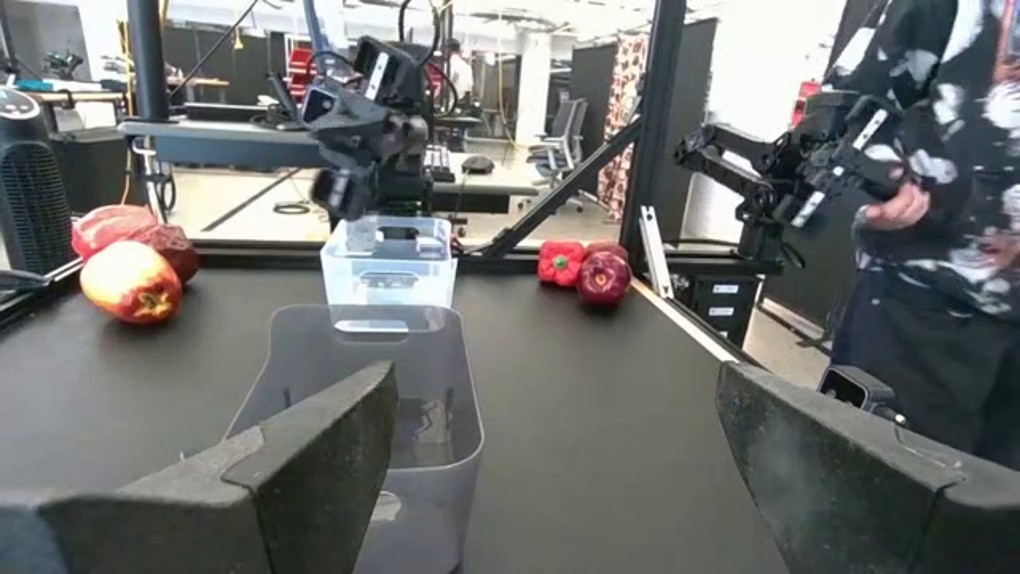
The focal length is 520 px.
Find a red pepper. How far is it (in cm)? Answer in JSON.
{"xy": [561, 255], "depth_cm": 72.4}
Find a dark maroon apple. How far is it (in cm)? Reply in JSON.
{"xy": [603, 281], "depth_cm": 67.6}
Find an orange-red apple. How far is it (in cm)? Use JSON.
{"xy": [129, 278], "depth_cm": 49.4}
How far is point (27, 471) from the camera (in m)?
0.323
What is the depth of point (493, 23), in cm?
398.7
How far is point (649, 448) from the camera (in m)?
0.403
